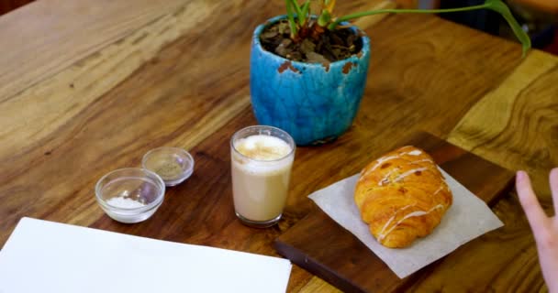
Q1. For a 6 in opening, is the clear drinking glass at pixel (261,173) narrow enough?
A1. yes

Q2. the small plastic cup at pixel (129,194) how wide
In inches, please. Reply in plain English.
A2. It measures about 3.0 in.

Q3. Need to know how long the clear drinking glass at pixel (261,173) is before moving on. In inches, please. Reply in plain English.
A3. My estimate is 4.4 in.

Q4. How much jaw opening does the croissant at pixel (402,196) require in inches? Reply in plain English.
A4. Just about 3.9 in.

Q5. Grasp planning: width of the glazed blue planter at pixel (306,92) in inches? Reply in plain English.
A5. Maybe 6.0 in.

